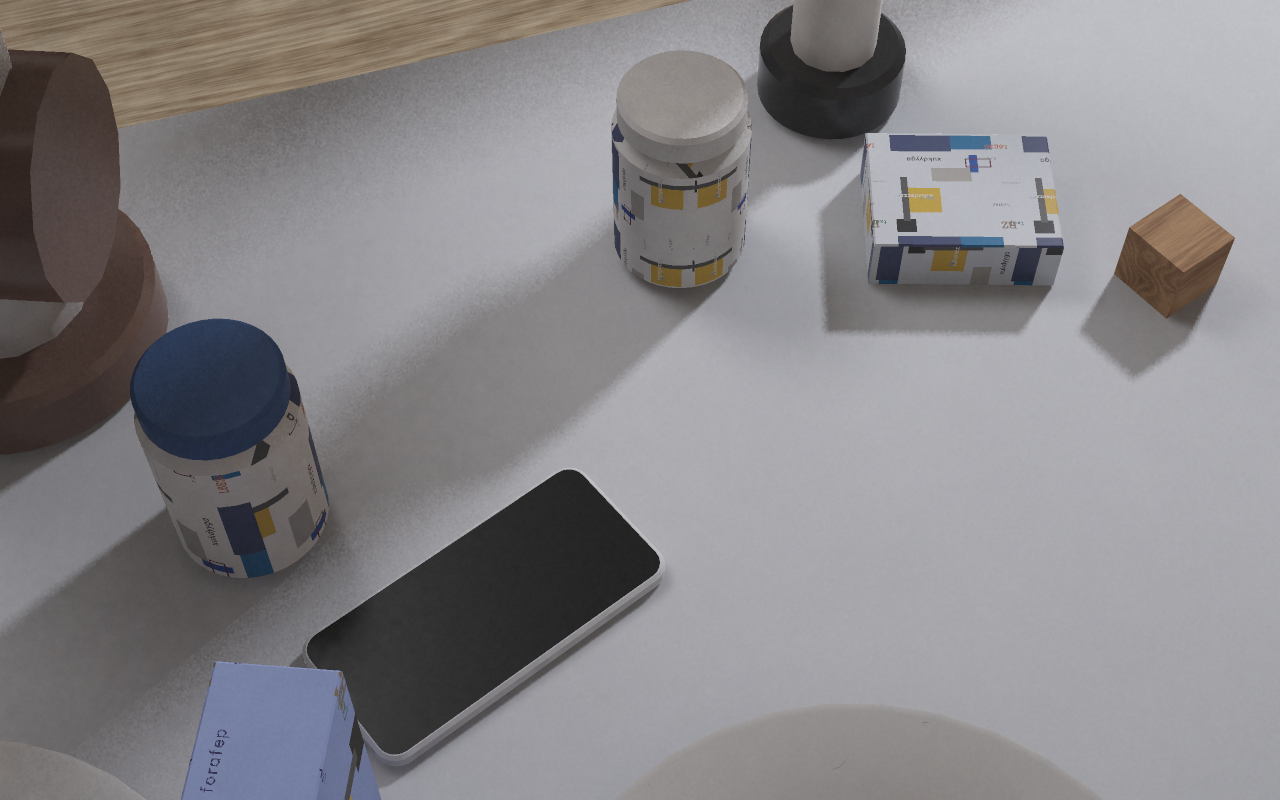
The distance between the lens and the jar seen at <680, 168> is 78 centimeters.
The phone seen at <485, 613> is at a depth of 74 centimeters.
Behind the cube seen at <1173, 255>, at a greater camera distance, sits pixel <662, 19>, by 14 centimeters.
Pixel <127, 373> has a depth from the camera of 79 centimeters.
The direct distance between the jar seen at <680, 168> and the phone seen at <485, 613> works out to 21 centimeters.
From the viewpoint of this photo, pixel <345, 568> is 76 centimeters away.
